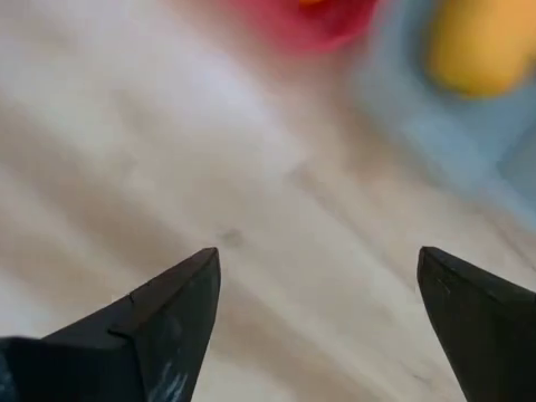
fingers to the fruit at (488, 32) forward along the gripper's axis (meters): 0.101
the fruit at (488, 32) lateral side vs the fingertips: right
Up/down (gripper camera) from the gripper's centerline to the fruit at (488, 32): up
